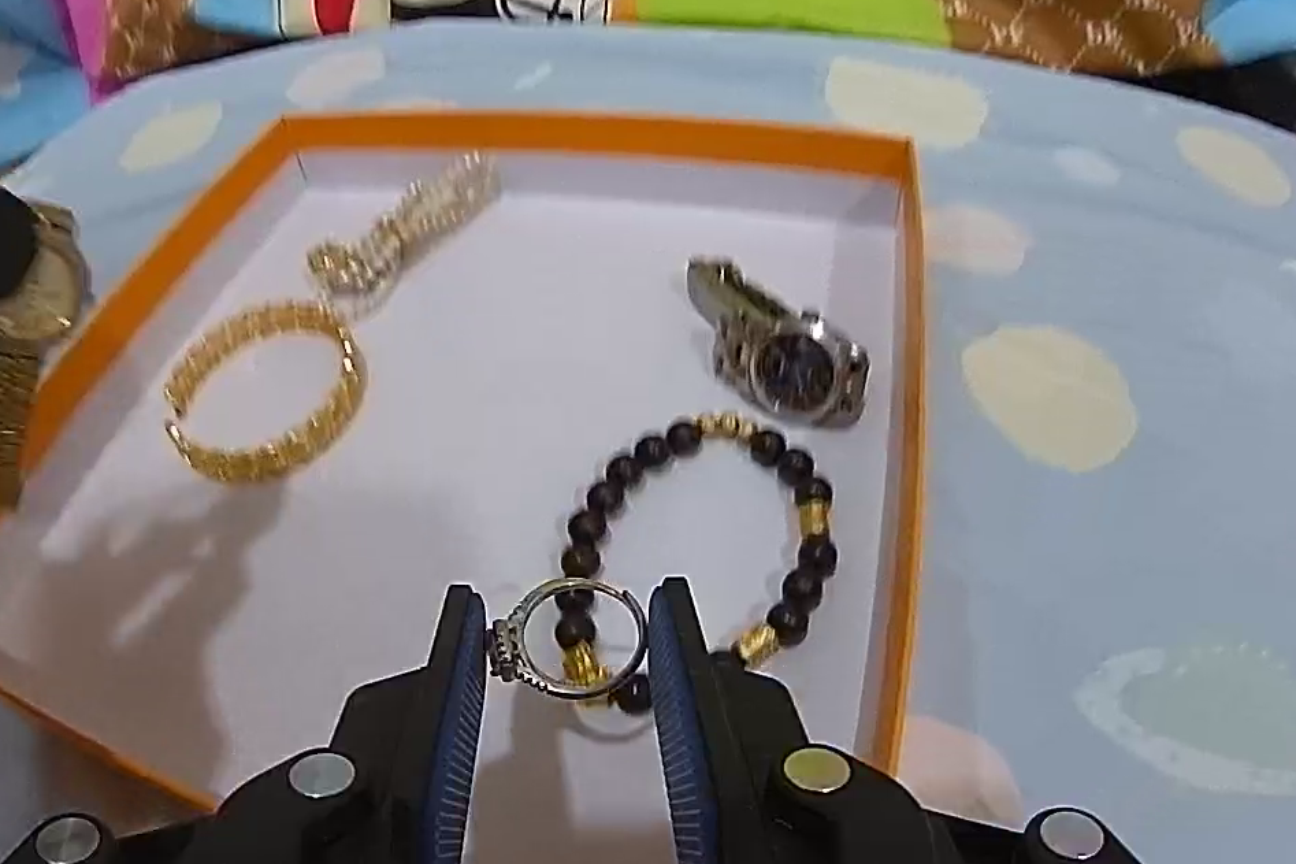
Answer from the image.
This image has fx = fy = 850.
Input: Suppose the gold-faced watch near column 43, row 308 leans over sideways onto the dark-faced watch near column 795, row 364. Which side of the gold-faced watch near column 43, row 308 should be propped, right or left, camera's view?
Output: right
Input: If this image were shown on a transparent display and viewed from its back, is the gold-faced watch near column 43, row 308 to the right or left of the dark-faced watch near column 795, row 364?
Output: right
